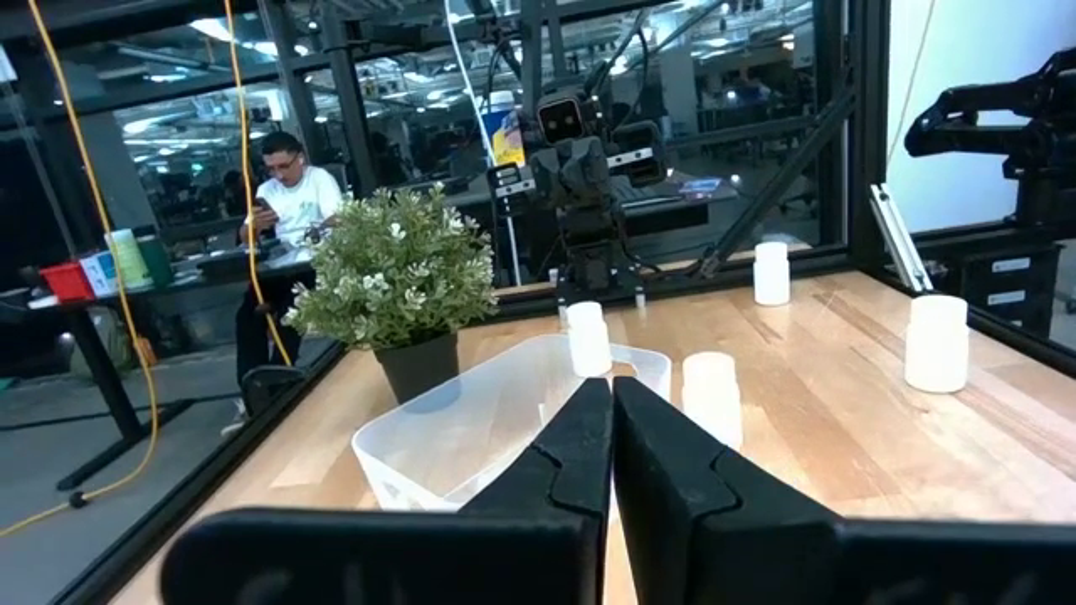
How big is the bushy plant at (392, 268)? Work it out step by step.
Real span ~ 15.7 cm
Opposite edges: (317, 271), (491, 266)
Apparent span = sqrt((491 - 317)**2 + (271 - 266)**2) = 174 px
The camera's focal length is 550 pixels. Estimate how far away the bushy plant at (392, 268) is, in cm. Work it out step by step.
Distance from the camera = focal length * real span / apparent span = 550 * 15.7 / 174 = 49.6 cm
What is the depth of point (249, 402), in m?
0.635
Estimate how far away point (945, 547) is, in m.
0.034
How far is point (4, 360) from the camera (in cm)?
336.8
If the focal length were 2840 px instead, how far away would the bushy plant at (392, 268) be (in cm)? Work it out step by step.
Distance from the camera = focal length * real span / apparent span = 2840 * 15.7 / 174 = 256.3 cm
